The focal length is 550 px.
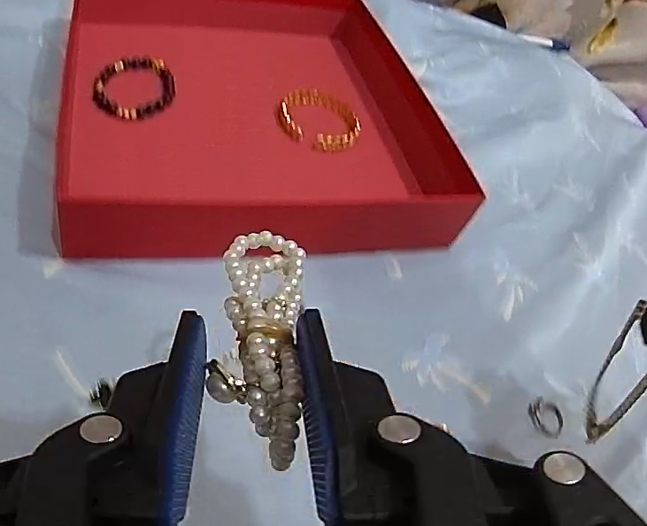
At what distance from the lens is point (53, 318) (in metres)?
0.234

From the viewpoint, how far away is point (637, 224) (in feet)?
1.491

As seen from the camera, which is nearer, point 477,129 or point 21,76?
point 21,76

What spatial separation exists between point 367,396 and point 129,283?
0.649 ft

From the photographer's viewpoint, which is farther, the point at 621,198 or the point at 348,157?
the point at 621,198

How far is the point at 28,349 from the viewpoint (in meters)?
0.219

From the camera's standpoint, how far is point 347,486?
0.246 ft

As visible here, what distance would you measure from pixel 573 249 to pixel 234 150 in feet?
0.875

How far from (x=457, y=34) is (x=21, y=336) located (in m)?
0.507

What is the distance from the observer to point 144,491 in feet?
0.234

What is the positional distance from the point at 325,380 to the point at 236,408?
15.3cm

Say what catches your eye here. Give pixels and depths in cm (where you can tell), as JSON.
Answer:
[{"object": "pearl bracelet", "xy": [266, 317]}, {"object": "red tray", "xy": [106, 219], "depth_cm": 23.9}]

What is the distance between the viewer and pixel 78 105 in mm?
323

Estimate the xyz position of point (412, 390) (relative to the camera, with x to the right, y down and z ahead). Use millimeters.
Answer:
(46, 66, 273)

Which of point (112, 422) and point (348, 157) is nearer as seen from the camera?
point (112, 422)

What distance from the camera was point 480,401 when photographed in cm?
28.0

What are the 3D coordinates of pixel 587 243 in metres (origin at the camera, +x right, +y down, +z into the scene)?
(0.212, -0.009, 0.400)

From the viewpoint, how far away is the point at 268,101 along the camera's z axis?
0.388 meters
